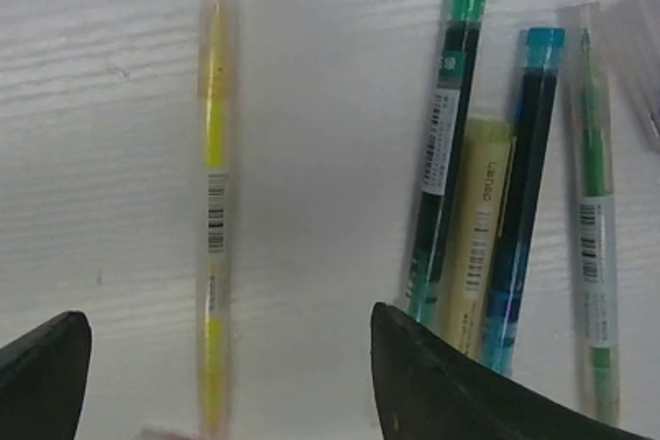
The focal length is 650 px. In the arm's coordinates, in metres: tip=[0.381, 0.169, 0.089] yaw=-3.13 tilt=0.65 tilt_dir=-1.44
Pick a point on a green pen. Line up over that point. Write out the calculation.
Green pen: pixel (588, 89)
Where the gripper would land: (250, 262)
Gap right in the picture ≈ 0.096 m
Gap up in the picture ≈ 0.052 m
Picture right, in the arm's axes = (cos(yaw), sin(yaw)) = (cos(-3.13), sin(-3.13)) = (-1.000, -0.012)
Picture up, in the arm's axes = (-sin(yaw), cos(yaw)) = (0.012, -1.000)
Move = gap right * picture right + gap up * picture up = 0.096 * (-1.000, -0.012) + 0.052 * (0.012, -1.000) = (-0.095, -0.053) m
Target = tip + move = (0.381, 0.169) + (-0.095, -0.053) = (0.286, 0.116) m
Distance to move = sqrt((-0.095)^2 + (-0.053)^2) = 0.109 m
Lined up already (within 0.02 m)? 0.109 >= 0.02, so no
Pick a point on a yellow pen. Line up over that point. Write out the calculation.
Yellow pen: pixel (220, 5)
Where the gripper would land: (250, 262)
Gap right in the picture ≈ -0.007 m
Gap up in the picture ≈ 0.076 m
Picture right, in the arm's axes = (cos(yaw), sin(yaw)) = (cos(-3.13), sin(-3.13)) = (-1.000, -0.012)
Picture up, in the arm's axes = (-sin(yaw), cos(yaw)) = (0.012, -1.000)
Move = gap right * picture right + gap up * picture up = -0.007 * (-1.000, -0.012) + 0.076 * (0.012, -1.000) = (0.008, -0.076) m
Target = tip + move = (0.381, 0.169) + (0.008, -0.076) = (0.389, 0.093) m
Distance to move = sqrt(0.008^2 + (-0.076)^2) = 0.076 m
Lined up already (within 0.02 m)? 0.076 >= 0.02, so no
